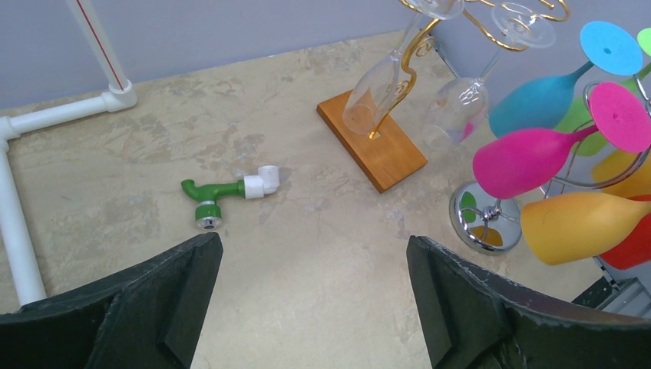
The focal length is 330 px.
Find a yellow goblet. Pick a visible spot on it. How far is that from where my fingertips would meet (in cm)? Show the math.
Where the fingertips would meet: pixel (312, 241), depth ≈ 14.8 cm
Yellow goblet: pixel (577, 223), depth ≈ 36.7 cm
Forward = object depth - fingertip depth = 36.7 - 14.8 = 21.9 cm
Right of the fingertips ≈ 28.6 cm
Down from the fingertips ≈ 1.6 cm
Straight-line distance = sqrt(forward^2 + right^2 + down^2) = sqrt(21.9^2 + 28.6^2 + 1.6^2) = 36.1 cm
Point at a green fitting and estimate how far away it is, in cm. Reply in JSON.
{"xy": [206, 194], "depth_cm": 50.9}
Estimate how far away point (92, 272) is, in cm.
45.2
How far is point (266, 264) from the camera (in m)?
0.511
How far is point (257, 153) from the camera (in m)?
0.590
